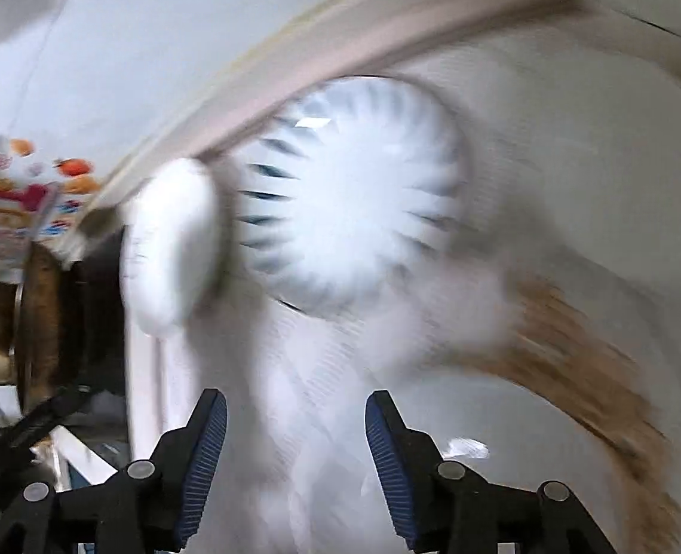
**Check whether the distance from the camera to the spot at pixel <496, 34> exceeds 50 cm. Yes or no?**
no

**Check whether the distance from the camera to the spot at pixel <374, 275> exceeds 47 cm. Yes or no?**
no

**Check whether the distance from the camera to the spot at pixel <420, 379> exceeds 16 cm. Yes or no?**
yes

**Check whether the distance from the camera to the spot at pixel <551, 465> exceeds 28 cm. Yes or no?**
no

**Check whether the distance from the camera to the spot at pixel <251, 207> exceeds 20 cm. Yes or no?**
yes

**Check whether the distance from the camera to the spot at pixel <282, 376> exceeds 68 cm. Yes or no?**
no

